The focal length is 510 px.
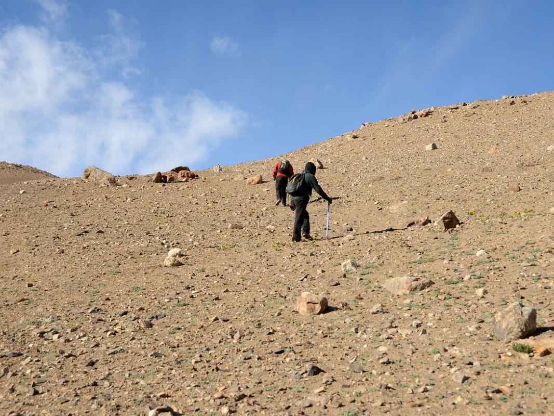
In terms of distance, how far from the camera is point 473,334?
670 centimetres

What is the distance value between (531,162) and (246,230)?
11032 mm

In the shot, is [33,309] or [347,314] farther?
[33,309]

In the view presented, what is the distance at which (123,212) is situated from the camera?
62.1 ft

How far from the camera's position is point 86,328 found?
28.6 feet

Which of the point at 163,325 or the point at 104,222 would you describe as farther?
the point at 104,222

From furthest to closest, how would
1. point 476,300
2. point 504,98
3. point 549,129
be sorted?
point 504,98 > point 549,129 > point 476,300

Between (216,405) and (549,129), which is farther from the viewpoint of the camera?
(549,129)

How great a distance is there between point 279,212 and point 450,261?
8.91 meters

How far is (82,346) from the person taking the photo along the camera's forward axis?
8003 mm

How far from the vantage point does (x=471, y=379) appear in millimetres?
5593

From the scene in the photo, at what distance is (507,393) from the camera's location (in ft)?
17.1

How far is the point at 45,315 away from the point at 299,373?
213 inches

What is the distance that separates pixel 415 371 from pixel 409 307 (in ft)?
7.12

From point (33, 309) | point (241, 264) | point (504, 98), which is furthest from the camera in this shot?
point (504, 98)

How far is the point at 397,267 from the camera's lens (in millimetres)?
10446

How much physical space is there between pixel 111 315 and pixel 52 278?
352 centimetres

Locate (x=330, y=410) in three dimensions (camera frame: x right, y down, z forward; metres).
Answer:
(0.58, 2.17, 5.49)

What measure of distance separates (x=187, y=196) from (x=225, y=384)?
605 inches

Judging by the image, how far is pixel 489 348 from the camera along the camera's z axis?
6242 mm

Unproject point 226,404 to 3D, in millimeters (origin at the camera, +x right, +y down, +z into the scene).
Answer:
(-574, 2239, 5832)

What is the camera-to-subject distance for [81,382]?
679 cm

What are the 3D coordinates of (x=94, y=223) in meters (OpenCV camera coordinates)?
(-6.19, 0.52, 17.40)
